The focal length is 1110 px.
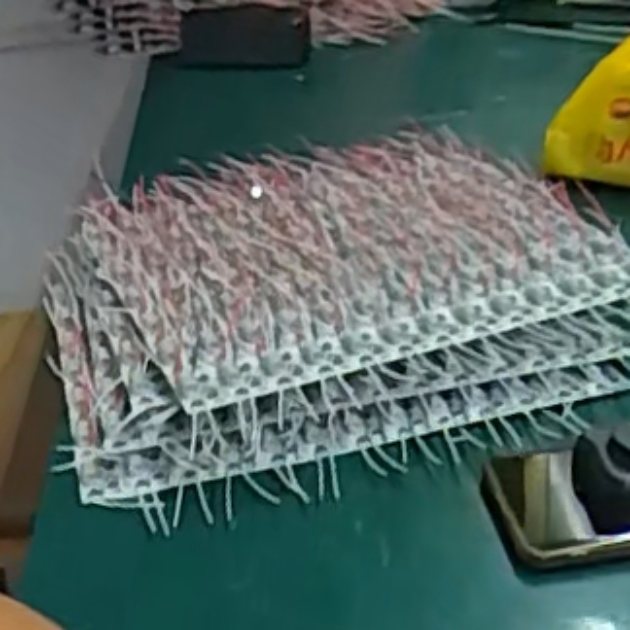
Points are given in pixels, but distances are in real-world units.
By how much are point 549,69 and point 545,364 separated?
65.6 centimetres

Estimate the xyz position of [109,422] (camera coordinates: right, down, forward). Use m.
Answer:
(-0.104, 0.055, 0.570)

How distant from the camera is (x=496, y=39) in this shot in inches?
44.76

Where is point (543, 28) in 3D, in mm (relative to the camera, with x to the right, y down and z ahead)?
(233, -293, 1128)

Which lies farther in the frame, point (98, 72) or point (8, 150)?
point (8, 150)

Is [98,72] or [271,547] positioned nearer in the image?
[271,547]

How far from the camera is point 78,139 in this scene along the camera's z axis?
4.449 ft

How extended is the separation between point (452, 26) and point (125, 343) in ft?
2.271

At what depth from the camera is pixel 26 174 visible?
142.0cm

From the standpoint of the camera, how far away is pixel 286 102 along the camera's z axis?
113.2cm

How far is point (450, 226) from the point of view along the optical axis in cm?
68.6

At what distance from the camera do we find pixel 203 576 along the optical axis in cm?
47.5

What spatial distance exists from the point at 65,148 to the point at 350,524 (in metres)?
0.968

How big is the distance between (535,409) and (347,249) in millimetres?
167

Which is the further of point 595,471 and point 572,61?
point 572,61

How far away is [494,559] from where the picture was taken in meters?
0.477

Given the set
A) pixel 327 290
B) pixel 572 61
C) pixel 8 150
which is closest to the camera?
pixel 327 290

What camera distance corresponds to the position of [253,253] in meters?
0.673

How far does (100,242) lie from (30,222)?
2.581 ft

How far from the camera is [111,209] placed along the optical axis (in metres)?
0.766

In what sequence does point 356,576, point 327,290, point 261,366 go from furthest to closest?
1. point 327,290
2. point 261,366
3. point 356,576

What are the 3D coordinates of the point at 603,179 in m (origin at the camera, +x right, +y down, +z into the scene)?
(0.210, -0.098, 0.802)

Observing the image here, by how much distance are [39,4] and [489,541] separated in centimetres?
94.3
